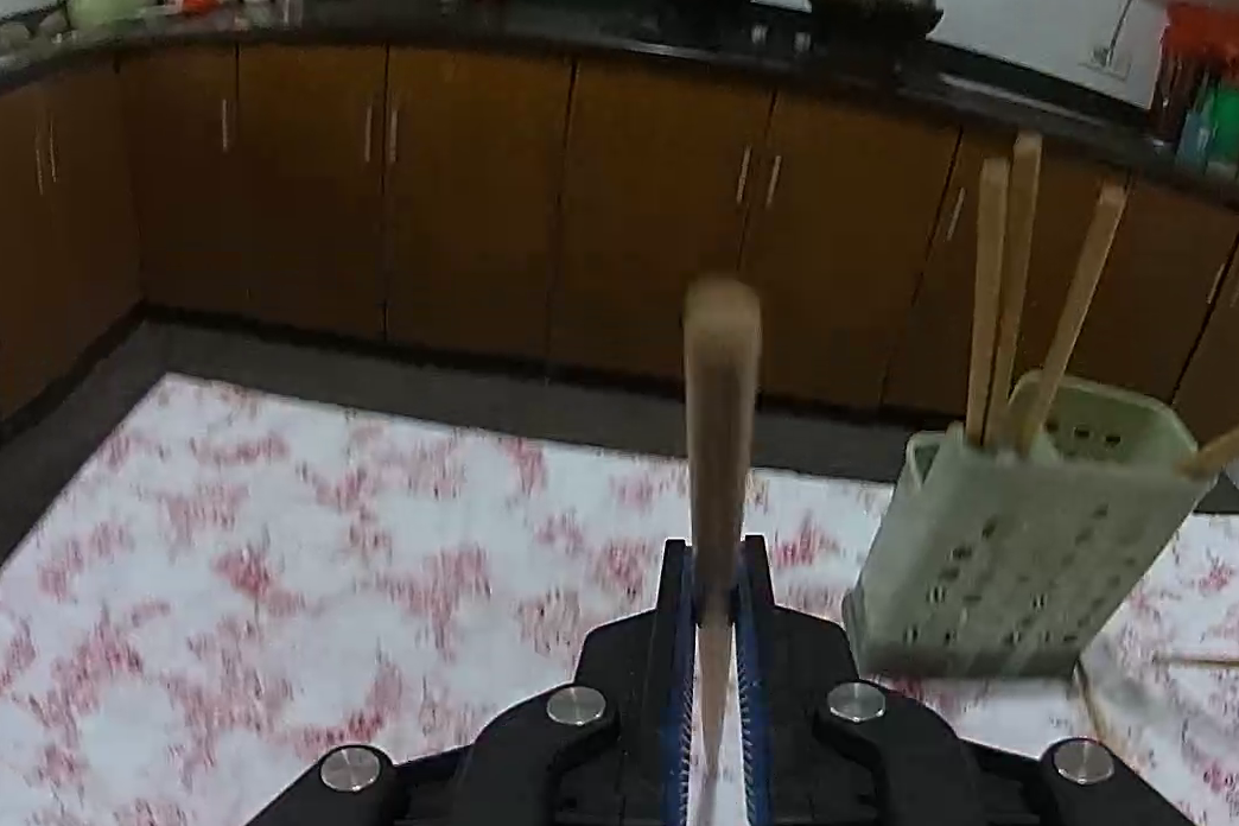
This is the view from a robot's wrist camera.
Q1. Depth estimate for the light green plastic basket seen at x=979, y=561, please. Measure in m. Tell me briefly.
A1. Estimated at 0.288 m.

